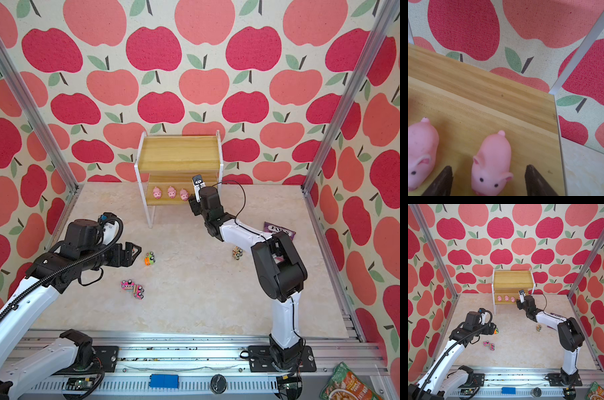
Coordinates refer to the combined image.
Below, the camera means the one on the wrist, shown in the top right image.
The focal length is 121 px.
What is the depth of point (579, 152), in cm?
33.4
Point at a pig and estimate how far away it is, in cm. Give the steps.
Pixel: (492, 149)
Edges: (472, 164), (510, 164)
Size in the image = 510 - 472 = 38 px
Actual size ≈ 3.0 cm
Distance from the camera = focal length · actual size / size in the image = 121 · 3.0 / 38 = 9.6 cm
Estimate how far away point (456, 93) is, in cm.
16.8
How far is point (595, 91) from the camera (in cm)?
28.4
